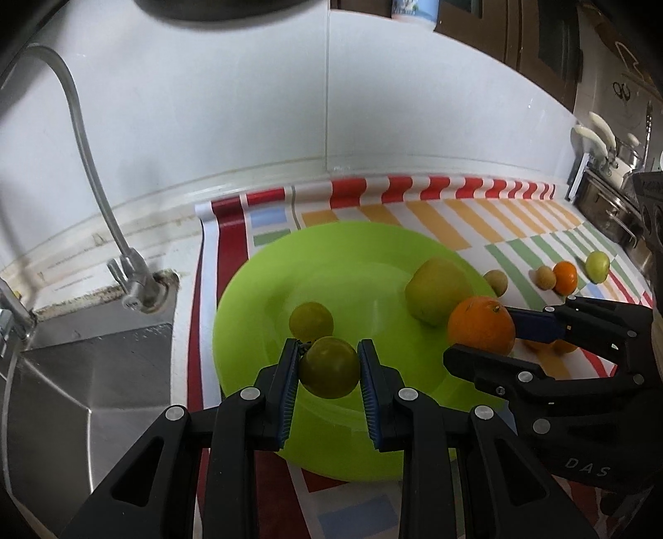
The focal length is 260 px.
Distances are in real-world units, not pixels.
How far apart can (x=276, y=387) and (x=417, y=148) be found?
338mm

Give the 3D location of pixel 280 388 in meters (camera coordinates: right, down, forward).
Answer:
(-0.017, 0.037, 0.082)

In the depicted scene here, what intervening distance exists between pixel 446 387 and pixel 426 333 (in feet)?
0.149

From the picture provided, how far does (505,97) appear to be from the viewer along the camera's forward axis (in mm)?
253

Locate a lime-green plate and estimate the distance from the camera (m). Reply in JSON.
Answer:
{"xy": [373, 249], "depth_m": 0.235}

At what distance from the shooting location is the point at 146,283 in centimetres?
20.2

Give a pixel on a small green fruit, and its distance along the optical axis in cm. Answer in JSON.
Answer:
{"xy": [330, 367], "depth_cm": 10.0}

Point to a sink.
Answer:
[83,373]

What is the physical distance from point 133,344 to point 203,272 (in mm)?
104

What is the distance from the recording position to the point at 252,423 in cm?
6.8

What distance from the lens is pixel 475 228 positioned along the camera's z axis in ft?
0.962

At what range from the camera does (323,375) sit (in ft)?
0.327

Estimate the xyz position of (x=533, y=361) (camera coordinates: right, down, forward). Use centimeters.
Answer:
(17.5, 6.8, 15.8)

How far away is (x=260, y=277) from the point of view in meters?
0.199

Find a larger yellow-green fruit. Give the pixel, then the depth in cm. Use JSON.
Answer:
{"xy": [435, 290], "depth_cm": 15.8}

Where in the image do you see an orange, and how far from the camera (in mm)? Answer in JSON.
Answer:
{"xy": [481, 326], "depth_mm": 113}

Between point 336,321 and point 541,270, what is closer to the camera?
point 336,321

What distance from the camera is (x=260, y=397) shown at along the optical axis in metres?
0.075

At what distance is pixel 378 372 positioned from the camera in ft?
0.299

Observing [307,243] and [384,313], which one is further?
[307,243]

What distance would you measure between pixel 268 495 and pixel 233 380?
74 mm

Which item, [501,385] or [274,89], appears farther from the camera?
[274,89]
